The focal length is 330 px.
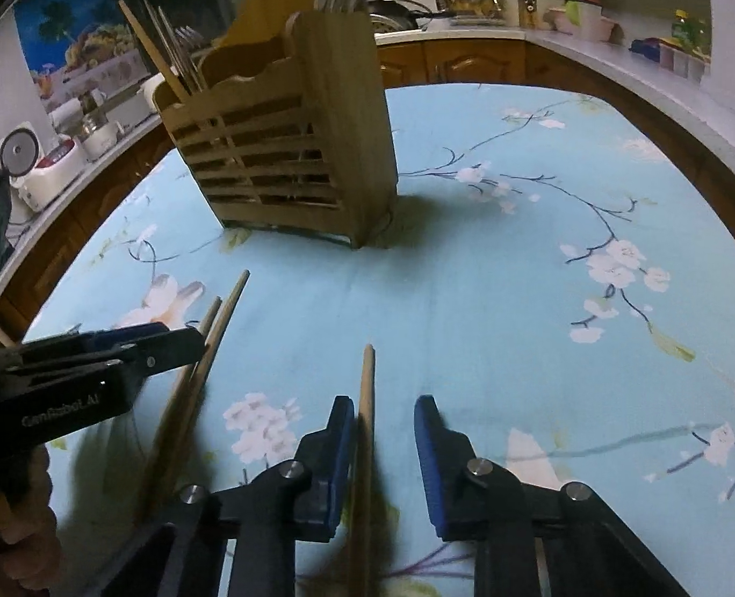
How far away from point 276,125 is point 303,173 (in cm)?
3.3

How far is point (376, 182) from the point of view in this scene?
0.194m

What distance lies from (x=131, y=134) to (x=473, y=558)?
1.655 meters

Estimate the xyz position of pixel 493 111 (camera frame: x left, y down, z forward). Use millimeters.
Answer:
(-138, -213, 311)

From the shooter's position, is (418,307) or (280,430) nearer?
(280,430)

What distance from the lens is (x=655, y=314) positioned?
0.120 metres

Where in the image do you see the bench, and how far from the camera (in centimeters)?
(482, 296), 15.3 centimeters

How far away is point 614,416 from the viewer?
99mm

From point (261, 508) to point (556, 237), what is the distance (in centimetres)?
19.0

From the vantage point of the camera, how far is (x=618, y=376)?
0.357 ft

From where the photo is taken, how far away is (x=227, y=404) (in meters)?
0.145

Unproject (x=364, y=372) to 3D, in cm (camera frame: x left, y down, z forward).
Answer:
(0.1, 3.2, 14.1)

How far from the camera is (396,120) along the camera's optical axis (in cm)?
33.3

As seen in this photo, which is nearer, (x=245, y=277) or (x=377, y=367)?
(x=377, y=367)

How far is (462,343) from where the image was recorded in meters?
0.139

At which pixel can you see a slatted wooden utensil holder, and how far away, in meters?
(294, 166), 0.174 meters

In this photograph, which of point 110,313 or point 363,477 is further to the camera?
point 110,313

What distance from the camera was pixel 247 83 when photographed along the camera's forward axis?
13.5 centimetres

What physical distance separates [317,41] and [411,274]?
0.129 m
